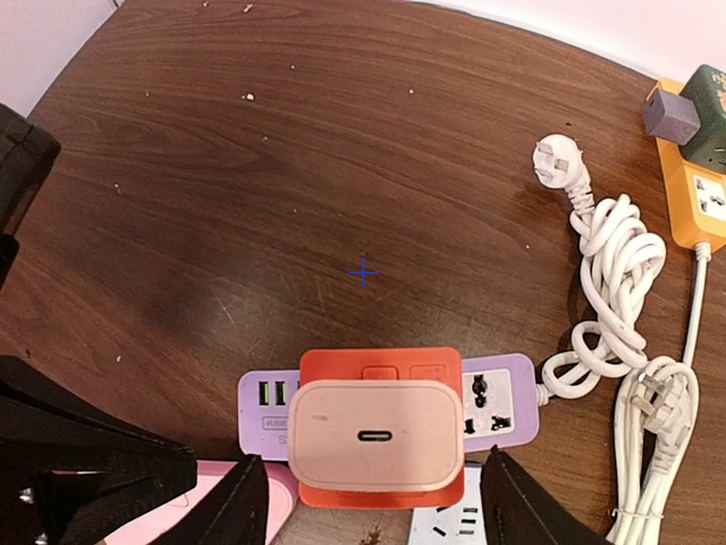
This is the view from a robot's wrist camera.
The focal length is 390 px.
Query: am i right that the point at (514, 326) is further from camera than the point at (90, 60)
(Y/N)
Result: N.
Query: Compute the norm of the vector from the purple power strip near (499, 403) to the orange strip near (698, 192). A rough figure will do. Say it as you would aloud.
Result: Twenty-two centimetres.
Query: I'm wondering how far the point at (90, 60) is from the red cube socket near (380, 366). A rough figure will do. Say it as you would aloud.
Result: Fifty-four centimetres.
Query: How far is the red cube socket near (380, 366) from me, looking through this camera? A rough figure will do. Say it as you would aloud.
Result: Fourteen centimetres.
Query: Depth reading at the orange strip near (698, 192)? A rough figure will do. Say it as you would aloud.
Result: Twenty-one centimetres.
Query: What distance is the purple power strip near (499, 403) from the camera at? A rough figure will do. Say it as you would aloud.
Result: Eighteen centimetres.
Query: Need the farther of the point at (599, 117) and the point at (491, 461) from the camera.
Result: The point at (599, 117).
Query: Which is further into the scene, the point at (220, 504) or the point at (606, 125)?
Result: The point at (606, 125).
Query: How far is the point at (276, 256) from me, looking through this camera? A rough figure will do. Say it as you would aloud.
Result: Twenty-five centimetres.
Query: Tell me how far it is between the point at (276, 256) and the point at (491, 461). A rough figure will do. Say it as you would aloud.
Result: Twenty centimetres.
